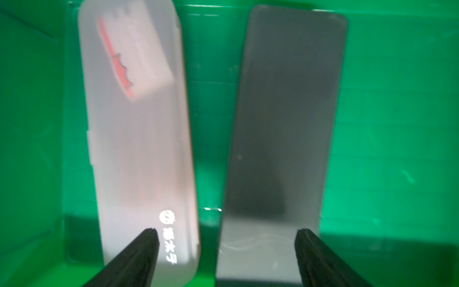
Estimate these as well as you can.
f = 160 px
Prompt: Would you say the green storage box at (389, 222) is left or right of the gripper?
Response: right

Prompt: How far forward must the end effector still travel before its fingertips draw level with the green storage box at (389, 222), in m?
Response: 0.028

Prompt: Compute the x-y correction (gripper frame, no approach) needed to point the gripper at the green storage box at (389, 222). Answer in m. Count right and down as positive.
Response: [0.135, 0.026]

